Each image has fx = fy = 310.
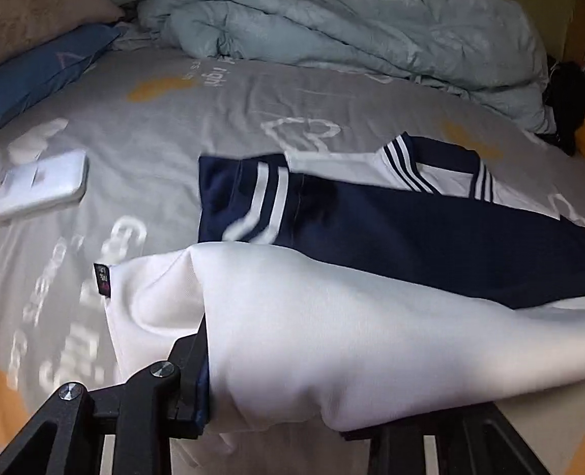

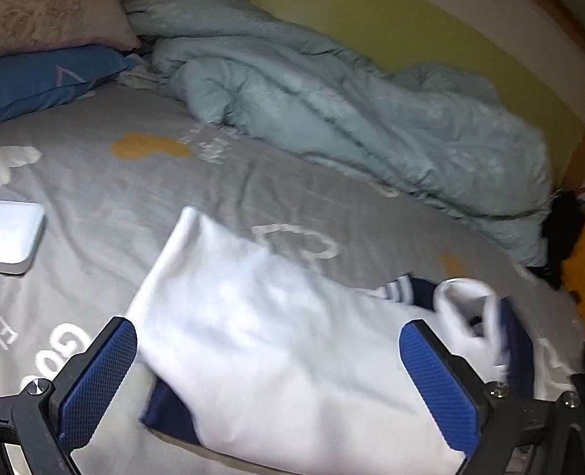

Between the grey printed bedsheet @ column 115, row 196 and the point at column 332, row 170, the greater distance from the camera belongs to the point at column 332, row 170.
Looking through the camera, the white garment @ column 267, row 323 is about 22.0 centimeters away.
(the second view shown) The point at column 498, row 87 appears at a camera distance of 84.2 centimeters.
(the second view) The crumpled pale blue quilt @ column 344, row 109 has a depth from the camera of 58.8 centimeters.
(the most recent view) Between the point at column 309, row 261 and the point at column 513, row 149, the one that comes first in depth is the point at column 309, row 261.
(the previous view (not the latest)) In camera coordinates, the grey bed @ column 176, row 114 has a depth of 42.6 centimeters.
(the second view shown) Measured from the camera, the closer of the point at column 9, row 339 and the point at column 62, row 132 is the point at column 9, row 339.
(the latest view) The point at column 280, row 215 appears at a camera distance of 44.5 centimeters.
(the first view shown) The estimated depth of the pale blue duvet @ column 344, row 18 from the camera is 55.7 centimeters.
